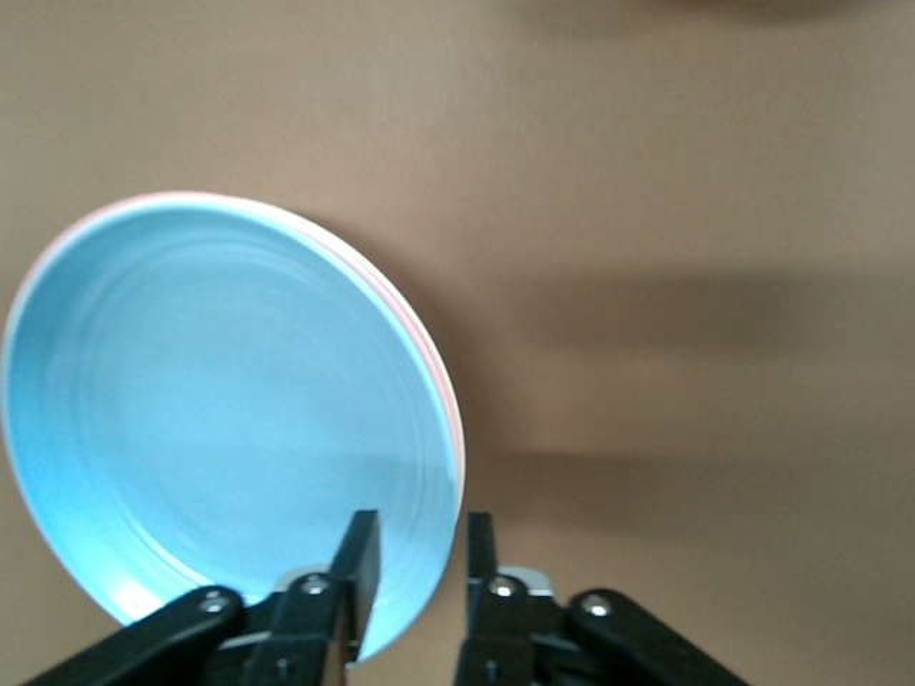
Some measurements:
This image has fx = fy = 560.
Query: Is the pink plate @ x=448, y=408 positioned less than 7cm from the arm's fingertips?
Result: Yes.
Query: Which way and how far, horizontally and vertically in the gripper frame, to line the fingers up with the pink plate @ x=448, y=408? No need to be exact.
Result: Right 1cm; up 3cm.
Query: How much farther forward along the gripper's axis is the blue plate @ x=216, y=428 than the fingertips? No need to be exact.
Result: Approx. 7cm.
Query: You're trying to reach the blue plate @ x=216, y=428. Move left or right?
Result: Left.
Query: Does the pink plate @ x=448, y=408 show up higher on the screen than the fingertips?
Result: Yes.
